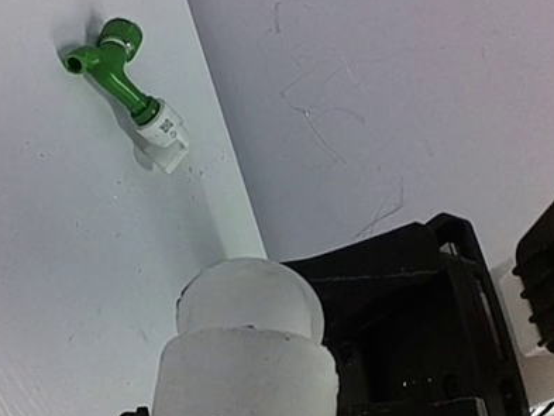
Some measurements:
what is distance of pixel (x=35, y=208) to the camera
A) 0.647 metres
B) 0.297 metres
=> B)
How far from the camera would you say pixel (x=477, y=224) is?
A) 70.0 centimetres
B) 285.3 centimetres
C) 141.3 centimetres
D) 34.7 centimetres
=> A)
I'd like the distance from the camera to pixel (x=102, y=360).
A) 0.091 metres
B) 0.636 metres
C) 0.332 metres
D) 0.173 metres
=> C)
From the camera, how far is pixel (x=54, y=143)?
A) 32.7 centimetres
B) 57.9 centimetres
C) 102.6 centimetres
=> A)
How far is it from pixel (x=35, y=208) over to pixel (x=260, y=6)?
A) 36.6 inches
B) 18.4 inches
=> B)
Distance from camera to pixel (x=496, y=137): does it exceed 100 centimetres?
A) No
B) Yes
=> A)
